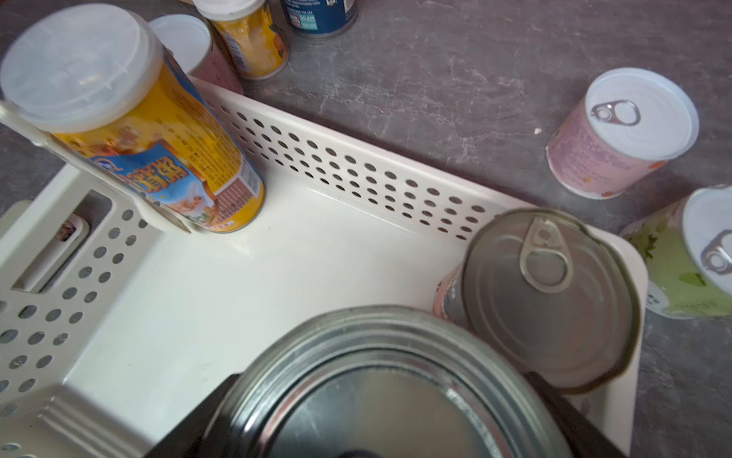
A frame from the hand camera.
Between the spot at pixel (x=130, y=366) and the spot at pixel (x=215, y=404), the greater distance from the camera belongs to the spot at pixel (x=130, y=366).
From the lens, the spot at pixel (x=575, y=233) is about one hundred thirty-two millimetres away.
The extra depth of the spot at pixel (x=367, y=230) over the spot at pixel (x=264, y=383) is one hundred eighty-one millimetres.
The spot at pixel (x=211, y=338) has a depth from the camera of two hundred thirty-six millimetres.
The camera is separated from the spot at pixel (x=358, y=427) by seventy millimetres.
